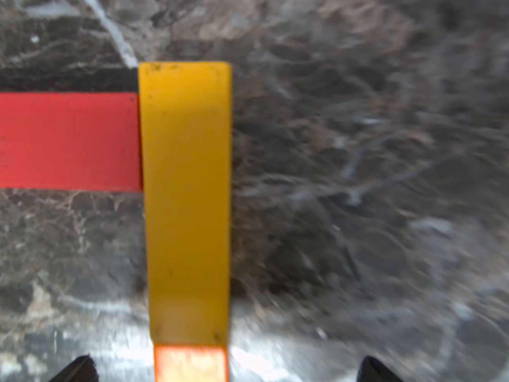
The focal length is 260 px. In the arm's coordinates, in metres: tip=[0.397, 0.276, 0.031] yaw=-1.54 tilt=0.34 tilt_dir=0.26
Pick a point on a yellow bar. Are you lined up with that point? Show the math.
Yellow bar: pixel (188, 202)
Going straight down, the gripper lands at: (226, 361)
Gap right in the picture ≈ -0.013 m
Gap up in the picture ≈ 0.056 m
Picture right, in the arm's axes = (cos(yaw), sin(yaw)) = (cos(-1.54), sin(-1.54)) = (0.031, -1.000)
Picture up, in the arm's axes = (-sin(yaw), cos(yaw)) = (1.000, 0.031)
Move = gap right × picture right + gap up × picture up = -0.013 × (0.031, -1.000) + 0.056 × (1.000, 0.031) = (0.056, 0.015) m
New position = tip + move = (0.397, 0.276) + (0.056, 0.015) = (0.453, 0.291) m
Distance to move = √(0.056² + 0.015²) = 0.058 m
Lined up (within 0.02 m)? 0.058 ≥ 0.02, so no
